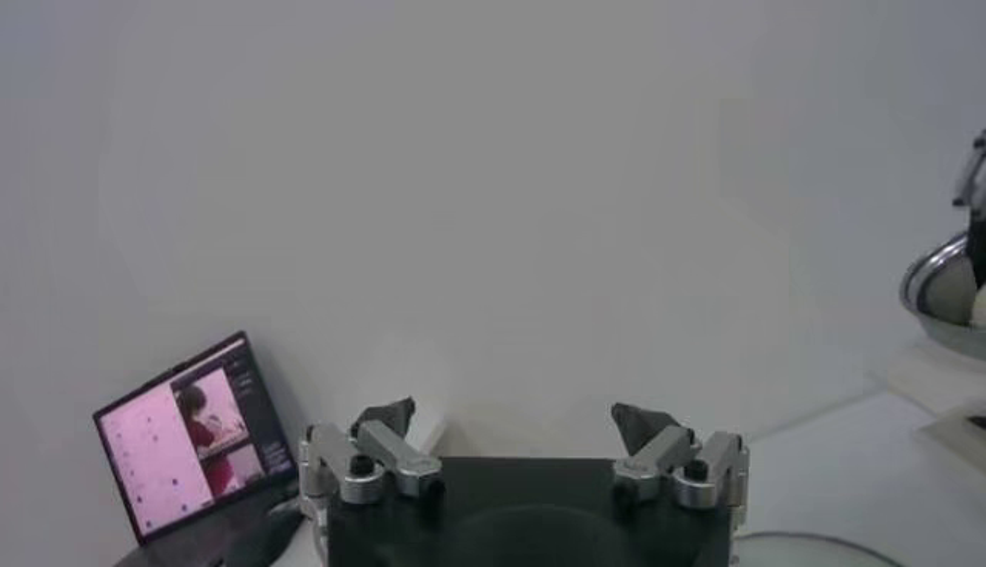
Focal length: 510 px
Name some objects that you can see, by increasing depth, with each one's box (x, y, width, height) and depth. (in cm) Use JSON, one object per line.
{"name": "metal bowl", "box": [900, 231, 86, 130], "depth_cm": 39.0}
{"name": "black laptop", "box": [94, 333, 203, 234], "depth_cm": 83.7}

